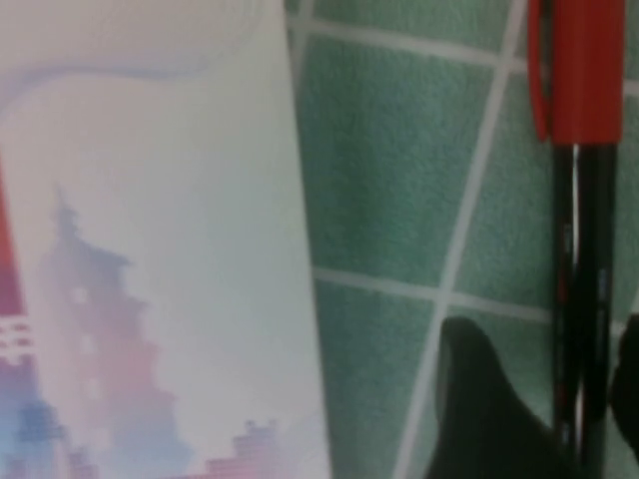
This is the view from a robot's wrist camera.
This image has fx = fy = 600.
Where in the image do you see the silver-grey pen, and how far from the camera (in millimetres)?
I don't see a silver-grey pen.

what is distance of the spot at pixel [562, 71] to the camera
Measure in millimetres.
125 mm from the camera.

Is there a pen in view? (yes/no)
yes

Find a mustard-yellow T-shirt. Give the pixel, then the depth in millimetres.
I'd need a view that shows the mustard-yellow T-shirt, and this one doesn't.

